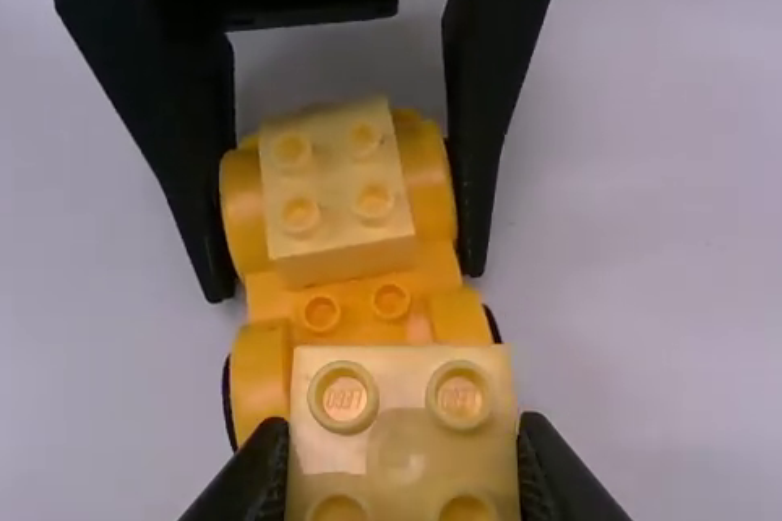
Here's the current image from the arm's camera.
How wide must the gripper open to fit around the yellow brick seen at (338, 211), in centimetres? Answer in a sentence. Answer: The yellow brick seen at (338, 211) measures 3.2 cm across.
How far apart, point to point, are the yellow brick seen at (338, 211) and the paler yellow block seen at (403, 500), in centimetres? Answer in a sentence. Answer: The yellow brick seen at (338, 211) and the paler yellow block seen at (403, 500) are 6.9 cm apart.
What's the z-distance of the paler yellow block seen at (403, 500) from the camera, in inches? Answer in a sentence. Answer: The camera sees the paler yellow block seen at (403, 500) at a depth of 3.3 in.
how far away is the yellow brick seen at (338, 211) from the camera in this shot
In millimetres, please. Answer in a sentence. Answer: The z-distance from the camera to the yellow brick seen at (338, 211) is 140 mm.
